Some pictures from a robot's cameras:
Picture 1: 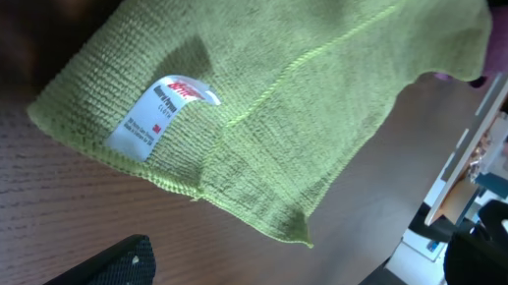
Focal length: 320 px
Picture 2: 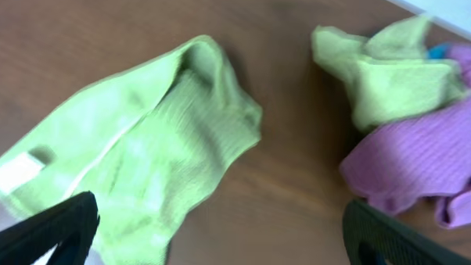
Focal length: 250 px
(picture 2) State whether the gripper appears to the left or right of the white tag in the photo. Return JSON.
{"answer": "right"}
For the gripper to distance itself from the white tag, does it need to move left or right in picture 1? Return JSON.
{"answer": "right"}
